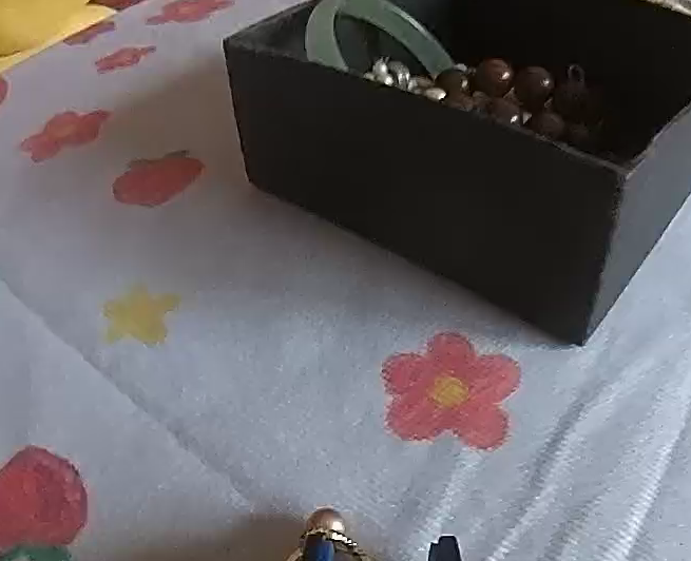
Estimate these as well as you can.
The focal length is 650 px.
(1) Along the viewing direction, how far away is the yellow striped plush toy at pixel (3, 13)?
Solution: 57.2 cm.
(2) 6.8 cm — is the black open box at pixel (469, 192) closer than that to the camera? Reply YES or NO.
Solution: NO.
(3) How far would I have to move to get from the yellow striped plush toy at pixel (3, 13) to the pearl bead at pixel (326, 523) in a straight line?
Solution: 66.0 cm.
